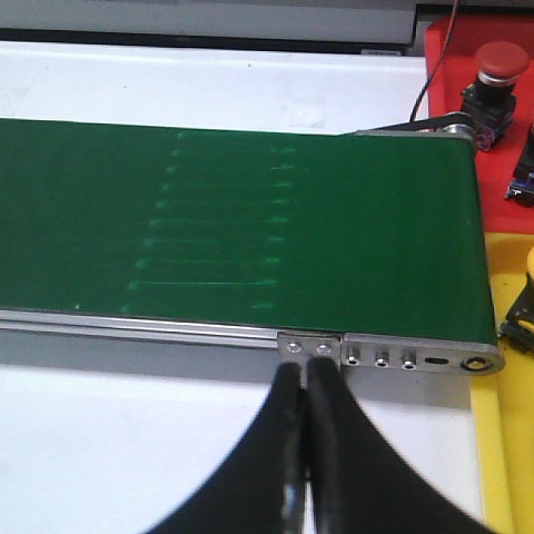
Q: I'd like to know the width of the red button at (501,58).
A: 3.6 centimeters.
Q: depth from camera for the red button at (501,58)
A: 39.2 centimeters.
